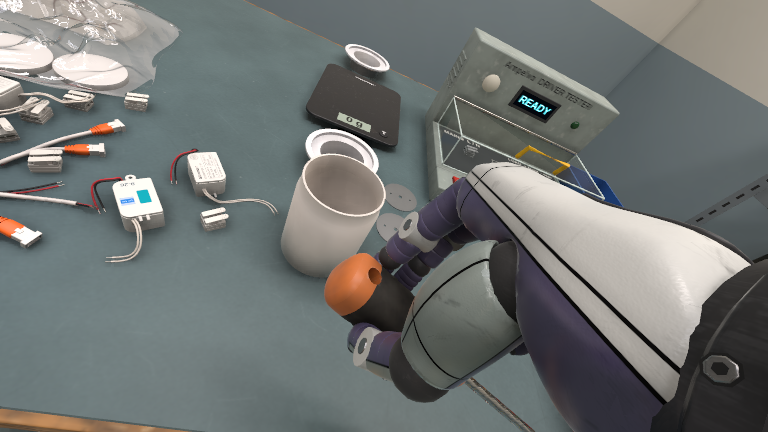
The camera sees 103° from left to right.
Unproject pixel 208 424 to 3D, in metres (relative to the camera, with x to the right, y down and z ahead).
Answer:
(-0.129, 0.154, 0.228)

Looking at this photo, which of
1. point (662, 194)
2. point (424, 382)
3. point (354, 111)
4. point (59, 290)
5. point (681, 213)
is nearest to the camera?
point (424, 382)

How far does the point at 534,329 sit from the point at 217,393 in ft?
0.872

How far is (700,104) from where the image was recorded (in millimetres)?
1561

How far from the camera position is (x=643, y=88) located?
74.47 inches

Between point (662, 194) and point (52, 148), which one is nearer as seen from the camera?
point (52, 148)

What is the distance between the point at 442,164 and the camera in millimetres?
528

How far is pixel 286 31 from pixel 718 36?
218.7 cm

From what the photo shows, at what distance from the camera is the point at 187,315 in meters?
0.267

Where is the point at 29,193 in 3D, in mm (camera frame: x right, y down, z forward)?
(-320, -20, 279)

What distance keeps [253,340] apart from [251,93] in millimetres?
400

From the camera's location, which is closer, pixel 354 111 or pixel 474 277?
pixel 474 277

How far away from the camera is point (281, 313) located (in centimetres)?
30.0

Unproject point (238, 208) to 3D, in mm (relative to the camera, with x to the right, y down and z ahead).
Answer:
(-168, -9, 356)

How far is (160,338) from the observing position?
249mm

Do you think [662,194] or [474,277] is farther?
[662,194]

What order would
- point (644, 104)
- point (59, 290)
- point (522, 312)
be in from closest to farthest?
point (522, 312), point (59, 290), point (644, 104)

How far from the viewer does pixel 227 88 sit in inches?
19.25

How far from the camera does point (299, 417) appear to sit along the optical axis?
252 millimetres

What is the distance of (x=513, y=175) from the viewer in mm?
103

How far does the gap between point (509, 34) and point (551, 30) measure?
246 millimetres

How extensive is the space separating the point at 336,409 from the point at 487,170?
251 millimetres

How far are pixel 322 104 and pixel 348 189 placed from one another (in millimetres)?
255
